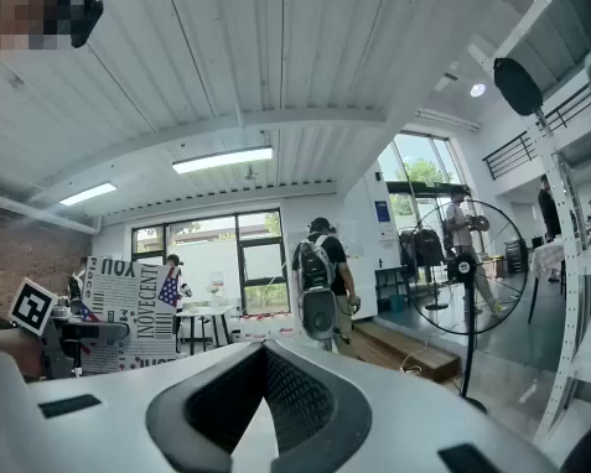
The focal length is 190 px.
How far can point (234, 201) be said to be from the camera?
3.685 m

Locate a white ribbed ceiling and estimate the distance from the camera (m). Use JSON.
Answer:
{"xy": [240, 84], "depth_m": 1.513}

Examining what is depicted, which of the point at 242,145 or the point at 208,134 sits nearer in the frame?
the point at 208,134

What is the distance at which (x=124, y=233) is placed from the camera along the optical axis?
328.3cm

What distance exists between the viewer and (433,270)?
4032mm

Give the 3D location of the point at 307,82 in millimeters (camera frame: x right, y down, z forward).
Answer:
(176, -1557, 1642)

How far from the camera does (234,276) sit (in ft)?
12.280

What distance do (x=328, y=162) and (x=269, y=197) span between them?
1346 mm

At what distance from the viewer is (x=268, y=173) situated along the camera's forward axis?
332.5cm

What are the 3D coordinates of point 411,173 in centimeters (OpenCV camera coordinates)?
(322.5, -172.3, 481.3)

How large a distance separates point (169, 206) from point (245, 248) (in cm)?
193.8

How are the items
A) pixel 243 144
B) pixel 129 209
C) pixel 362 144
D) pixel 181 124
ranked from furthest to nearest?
pixel 129 209
pixel 362 144
pixel 243 144
pixel 181 124

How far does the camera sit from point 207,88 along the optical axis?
1449 millimetres

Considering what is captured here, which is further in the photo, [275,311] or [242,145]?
[275,311]

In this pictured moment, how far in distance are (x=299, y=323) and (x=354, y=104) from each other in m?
3.244

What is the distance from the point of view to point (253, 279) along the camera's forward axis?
12.579 feet

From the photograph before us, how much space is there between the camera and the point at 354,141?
274.8 centimetres

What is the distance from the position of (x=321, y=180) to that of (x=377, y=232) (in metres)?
1.614
